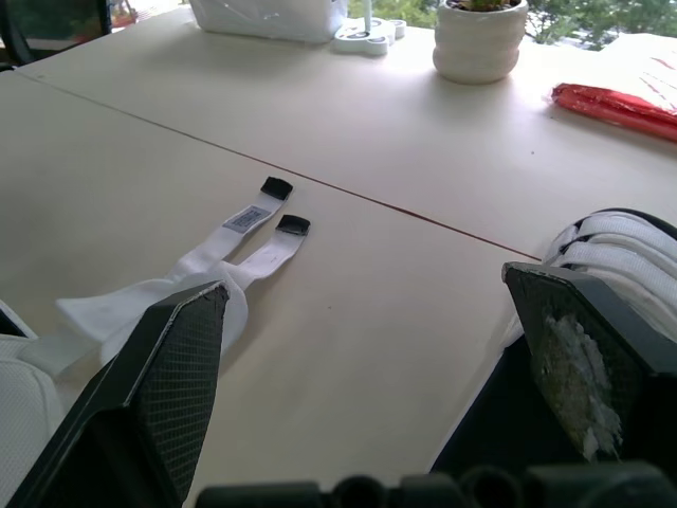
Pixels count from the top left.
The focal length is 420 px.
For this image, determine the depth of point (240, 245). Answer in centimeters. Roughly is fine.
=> 29
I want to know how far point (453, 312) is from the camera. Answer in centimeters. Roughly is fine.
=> 24
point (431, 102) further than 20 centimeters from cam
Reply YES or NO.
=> YES.
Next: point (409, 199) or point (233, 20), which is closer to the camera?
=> point (409, 199)
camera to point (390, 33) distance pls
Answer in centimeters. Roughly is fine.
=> 55
